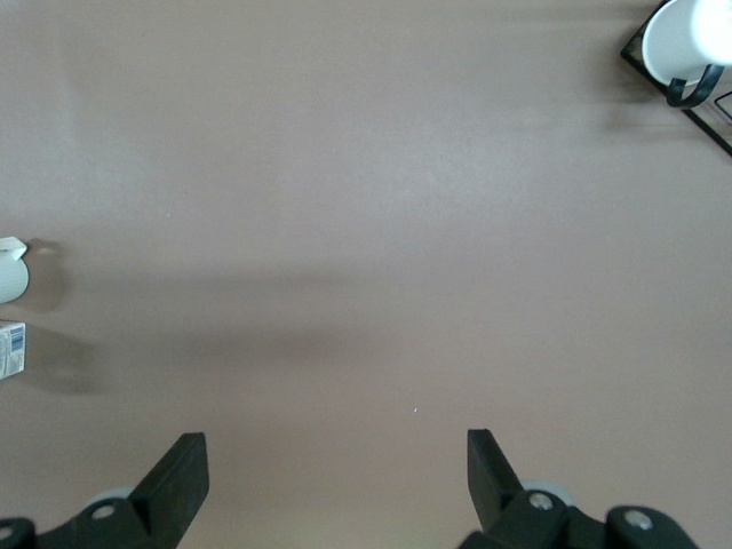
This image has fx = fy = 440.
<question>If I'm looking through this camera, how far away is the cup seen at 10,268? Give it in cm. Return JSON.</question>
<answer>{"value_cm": 59.3}</answer>
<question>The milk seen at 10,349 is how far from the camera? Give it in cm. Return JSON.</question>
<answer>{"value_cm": 61.1}</answer>
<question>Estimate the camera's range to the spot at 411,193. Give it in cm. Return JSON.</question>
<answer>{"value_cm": 60.1}</answer>
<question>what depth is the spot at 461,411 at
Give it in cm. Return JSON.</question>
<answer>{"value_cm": 64.3}</answer>
